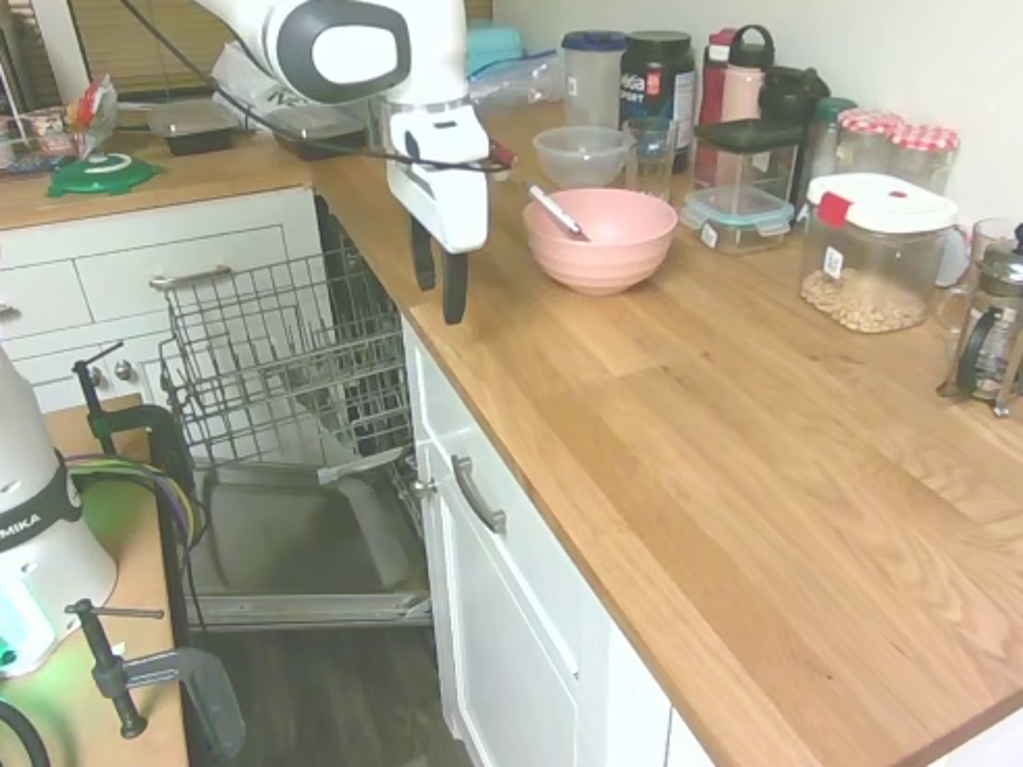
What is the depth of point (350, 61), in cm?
66.5
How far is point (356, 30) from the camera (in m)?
0.657
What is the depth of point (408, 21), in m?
0.687
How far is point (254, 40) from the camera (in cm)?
71.6
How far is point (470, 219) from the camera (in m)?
0.735
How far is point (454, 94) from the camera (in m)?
0.740
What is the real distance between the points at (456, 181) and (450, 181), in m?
0.006
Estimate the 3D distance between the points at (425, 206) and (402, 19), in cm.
17.6
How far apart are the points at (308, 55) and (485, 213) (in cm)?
19.7
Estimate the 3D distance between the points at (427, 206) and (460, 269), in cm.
6.9
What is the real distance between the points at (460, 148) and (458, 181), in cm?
2.9
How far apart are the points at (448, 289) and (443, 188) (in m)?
0.126
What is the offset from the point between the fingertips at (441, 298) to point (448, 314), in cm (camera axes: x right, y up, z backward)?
1.3, -1.9, 4.3
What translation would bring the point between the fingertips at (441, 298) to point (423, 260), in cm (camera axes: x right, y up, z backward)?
-2.3, 4.2, -1.6
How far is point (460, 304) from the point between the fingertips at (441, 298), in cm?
5.1
